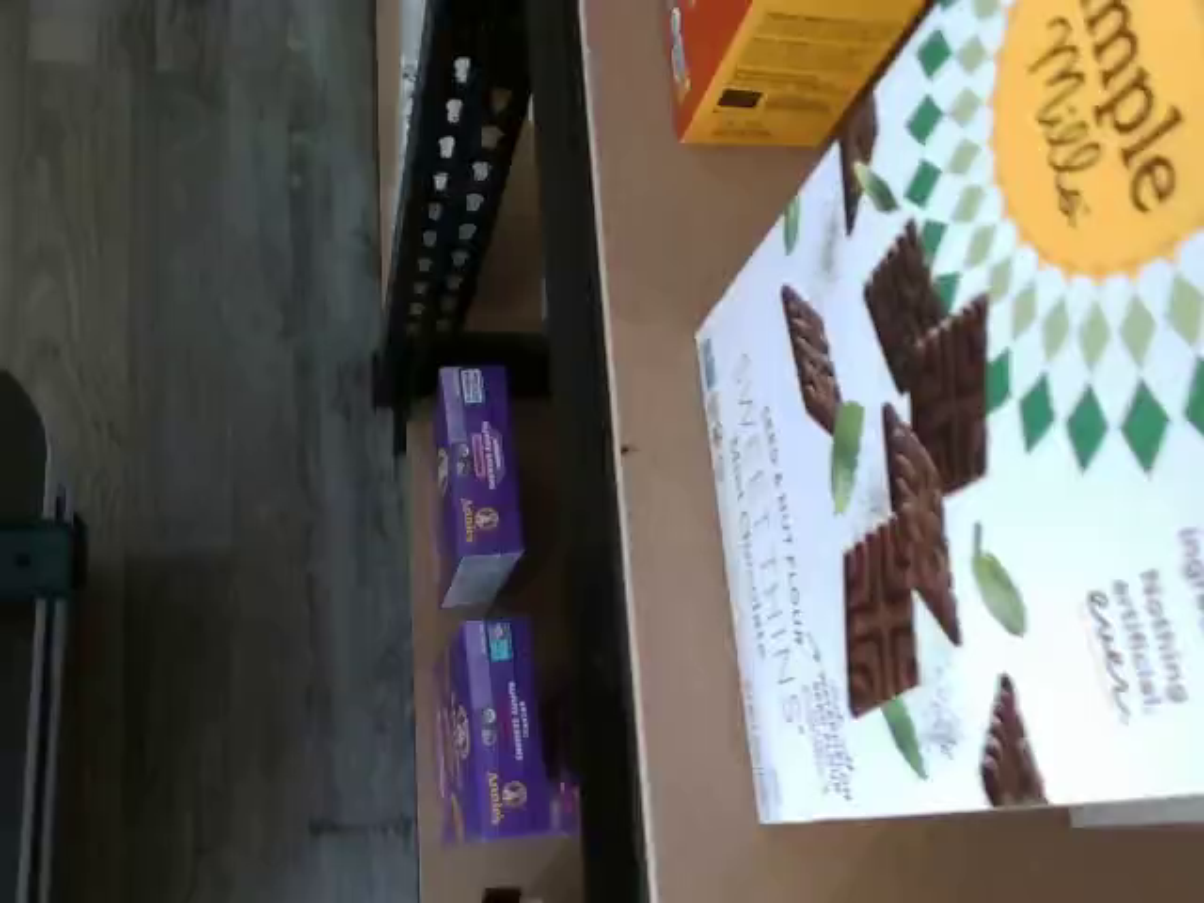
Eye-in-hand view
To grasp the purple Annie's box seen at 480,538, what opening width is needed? roughly 5.6 cm
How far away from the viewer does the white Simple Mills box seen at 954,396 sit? roughly 20.1 cm
